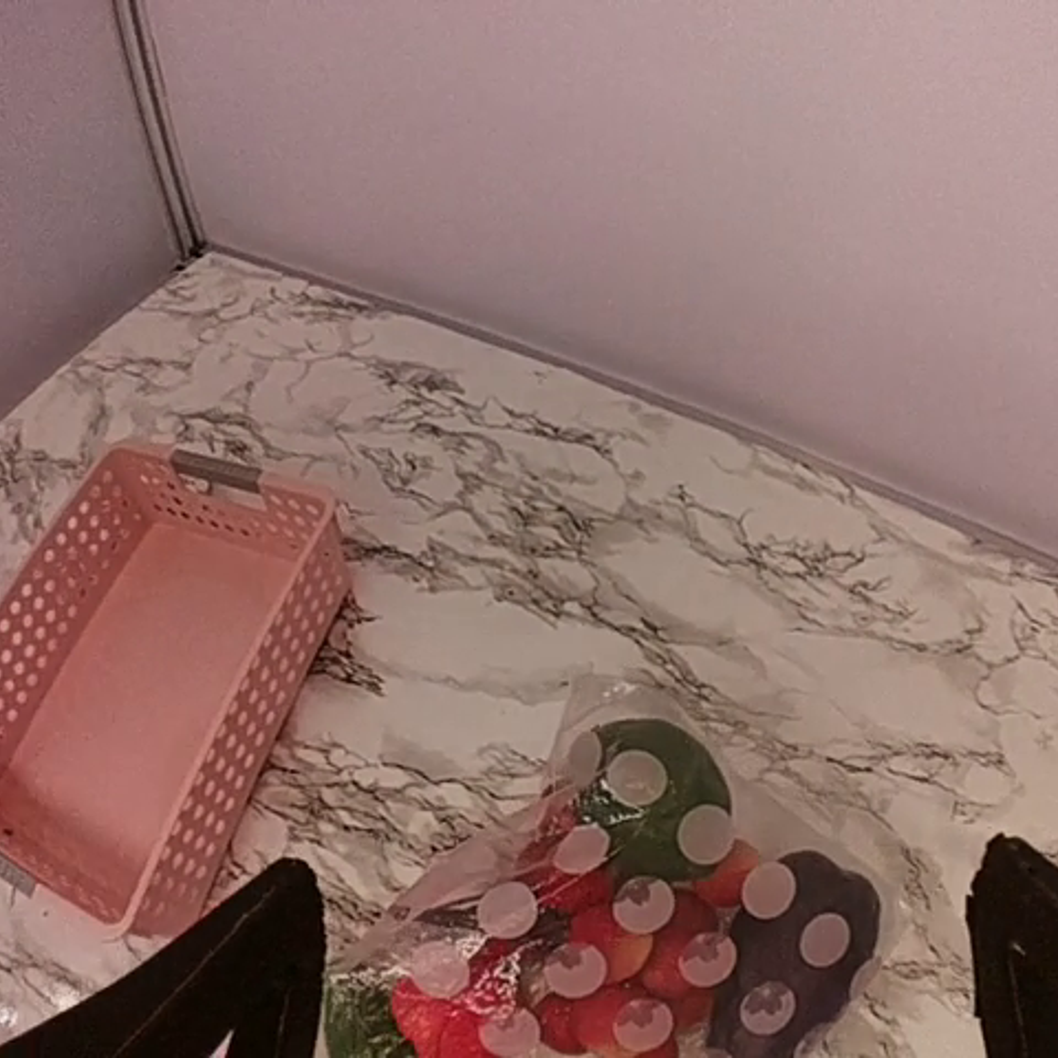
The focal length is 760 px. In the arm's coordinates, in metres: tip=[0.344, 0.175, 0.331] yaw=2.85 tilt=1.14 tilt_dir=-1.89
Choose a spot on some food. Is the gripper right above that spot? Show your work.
Food: pixel (653, 926)
Going straight down, the gripper lands at: (602, 1002)
Gap right in the image ≈ 0.021 m
Gap up in the image ≈ 0.032 m
Image right, in the arm's axes = (cos(yaw), sin(yaw)) = (cos(2.85), sin(2.85)) = (-0.958, 0.287)
Image up, in the arm's axes = (-sin(yaw), cos(yaw)) = (-0.287, -0.958)
Move = gap right · image right + gap up · image up = 0.021 · (-0.958, 0.287) + 0.032 · (-0.287, -0.958) = (-0.029, -0.025) m
Target = tip + move = (0.344, 0.175) + (-0.029, -0.025) = (0.315, 0.150) m
Length of the move = √((-0.029)² + (-0.025)²) = 0.038 m
Lined up (within 0.02 m)? 0.038 ≥ 0.02, so no
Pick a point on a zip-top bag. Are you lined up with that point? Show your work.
Zip-top bag: pixel (457, 909)
Going straight down, the gripper lands at: (602, 1002)
Gap right in the image ≈ -0.064 m
Gap up in the image ≈ 0.040 m
Image right, in the arm's axes = (cos(yaw), sin(yaw)) = (cos(2.85), sin(2.85)) = (-0.958, 0.287)
Image up, in the arm's axes = (-sin(yaw), cos(yaw)) = (-0.287, -0.958)
Move = gap right · image right + gap up · image up = -0.064 · (-0.958, 0.287) + 0.040 · (-0.287, -0.958) = (0.050, -0.057) m
Target = tip + move = (0.344, 0.175) + (0.050, -0.057) = (0.394, 0.118) m
Length of the move = √(0.050² + (-0.057)²) = 0.076 m
Lined up (within 0.02 m)? 0.076 ≥ 0.02, so no
